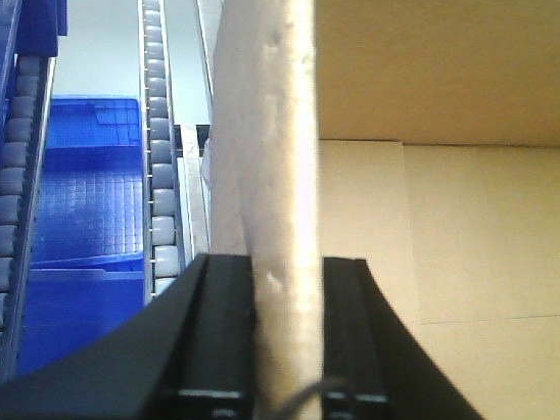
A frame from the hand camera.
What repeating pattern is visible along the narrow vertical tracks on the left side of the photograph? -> The tracks show a repeating row of small, rounded grey segments.
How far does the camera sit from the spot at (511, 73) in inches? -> Roughly 10.8 in.
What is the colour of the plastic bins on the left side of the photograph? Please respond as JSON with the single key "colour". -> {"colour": "blue"}
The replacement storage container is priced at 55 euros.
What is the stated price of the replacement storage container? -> 55 euros
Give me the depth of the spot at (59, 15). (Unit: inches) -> The spot at (59, 15) sits about 22.0 in away.
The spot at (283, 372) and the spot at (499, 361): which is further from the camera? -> The spot at (499, 361) is the farther one.
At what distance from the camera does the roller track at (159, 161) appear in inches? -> It's roughly 22.3 in from the lens.
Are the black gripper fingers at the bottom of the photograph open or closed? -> The gripper fingers appear to be at least partly open, as there is a visible gap between them.
